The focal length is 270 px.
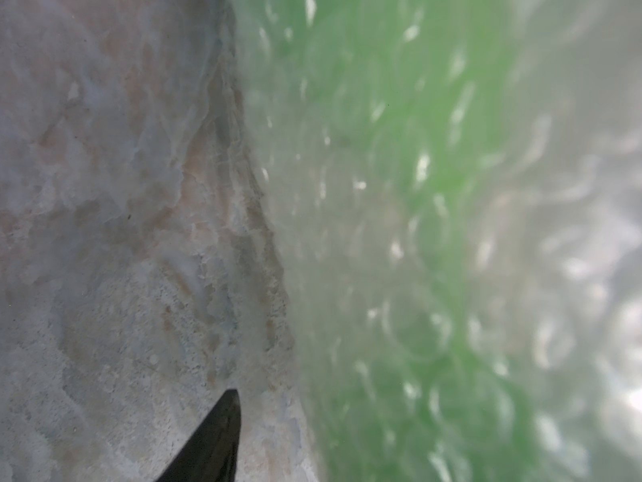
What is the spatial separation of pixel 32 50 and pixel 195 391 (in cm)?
16.7

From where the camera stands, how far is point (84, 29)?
4.54 inches

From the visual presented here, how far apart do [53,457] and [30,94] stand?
189mm

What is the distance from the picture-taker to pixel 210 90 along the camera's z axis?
4.29 inches

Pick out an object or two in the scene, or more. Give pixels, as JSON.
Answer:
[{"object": "wrap", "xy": [600, 250]}]

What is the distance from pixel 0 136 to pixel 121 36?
82 millimetres

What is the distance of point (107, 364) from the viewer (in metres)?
0.137

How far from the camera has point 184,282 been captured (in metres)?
0.123

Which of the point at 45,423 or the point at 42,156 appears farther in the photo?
the point at 45,423

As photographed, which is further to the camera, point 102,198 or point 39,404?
point 39,404

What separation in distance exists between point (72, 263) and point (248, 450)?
124mm

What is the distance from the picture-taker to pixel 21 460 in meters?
0.161

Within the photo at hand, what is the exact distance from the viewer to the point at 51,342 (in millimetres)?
140

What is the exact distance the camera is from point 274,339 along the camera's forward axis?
0.395ft

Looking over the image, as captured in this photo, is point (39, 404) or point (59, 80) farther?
point (39, 404)

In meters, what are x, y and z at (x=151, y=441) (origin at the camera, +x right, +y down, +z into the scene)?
(-0.091, 0.101, 0.142)

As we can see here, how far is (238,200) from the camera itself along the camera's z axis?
114 mm

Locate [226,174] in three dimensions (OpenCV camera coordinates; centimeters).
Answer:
(-4.0, -2.6, 11.3)
